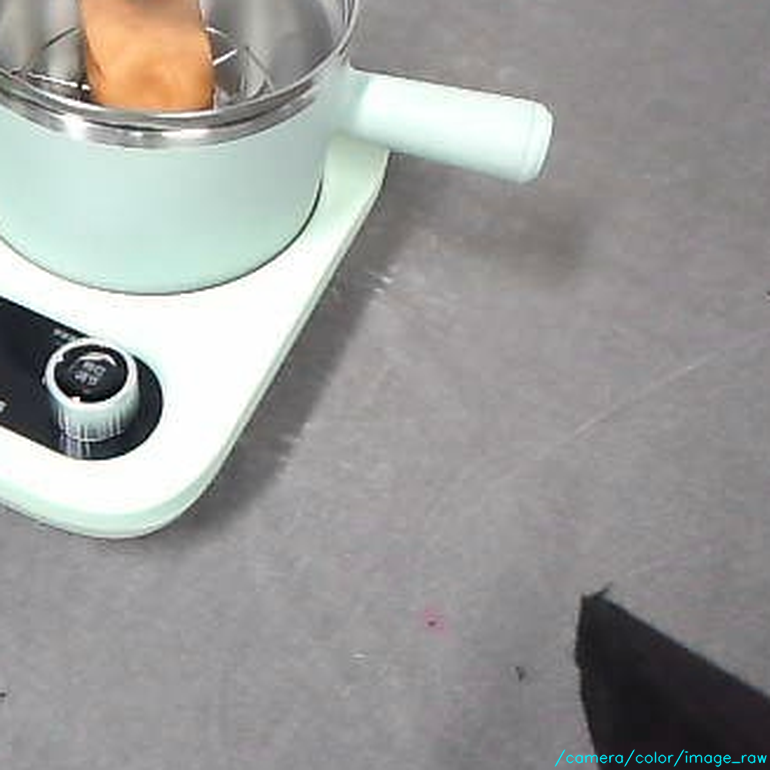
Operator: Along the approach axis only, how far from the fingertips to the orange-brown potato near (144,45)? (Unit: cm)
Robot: 30.8
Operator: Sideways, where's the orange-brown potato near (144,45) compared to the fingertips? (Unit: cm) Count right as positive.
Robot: -4.2
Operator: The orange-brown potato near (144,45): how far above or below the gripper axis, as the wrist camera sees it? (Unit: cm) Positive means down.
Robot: -4.6
